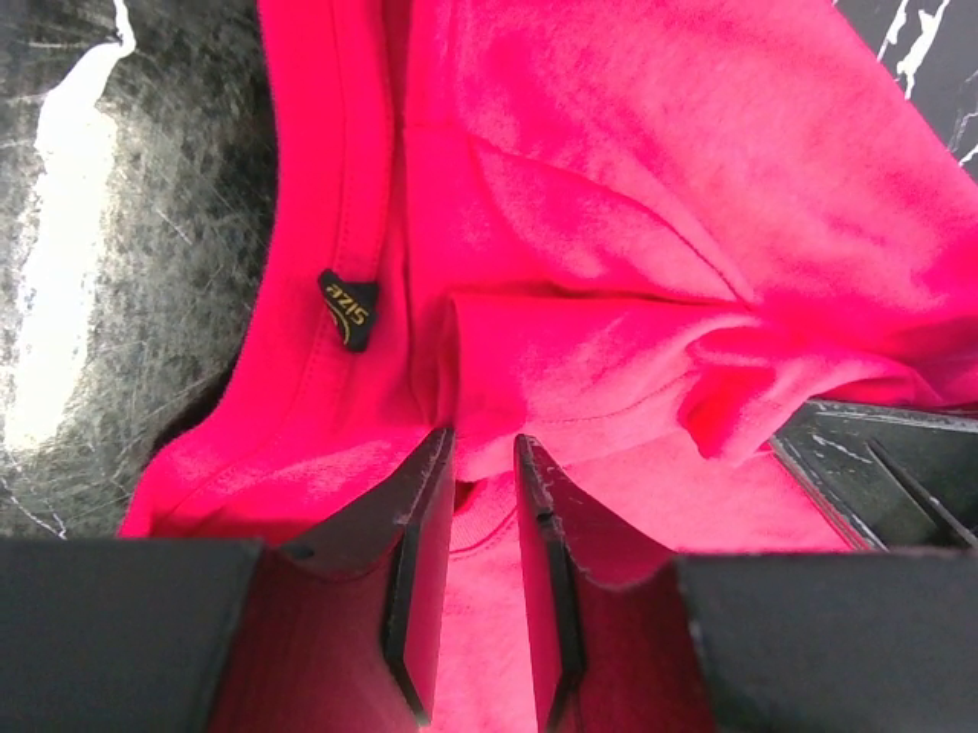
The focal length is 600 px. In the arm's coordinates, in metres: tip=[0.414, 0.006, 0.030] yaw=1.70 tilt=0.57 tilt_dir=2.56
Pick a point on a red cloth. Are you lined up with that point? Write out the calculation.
Red cloth: at (647, 225)
Going straight down, the gripper lands at: (478, 441)
Error right in the image ≈ 0.042 m
Error up in the image ≈ 0.052 m
Image right, in the arm's axes = (cos(yaw), sin(yaw)) = (cos(1.70), sin(1.70)) = (-0.129, 0.992)
Image up, in the arm's axes = (-sin(yaw), cos(yaw)) = (-0.992, -0.129)
Move = error right × image right + error up × image up = 0.042 × (-0.129, 0.992) + 0.052 × (-0.992, -0.129) = (-0.057, 0.035) m
Target = tip + move = (0.414, 0.006) + (-0.057, 0.035) = (0.357, 0.041) m
Distance to move = √((-0.057)² + 0.035²) = 0.067 m
Lined up (within 0.02 m)? 0.067 ≥ 0.02, so no
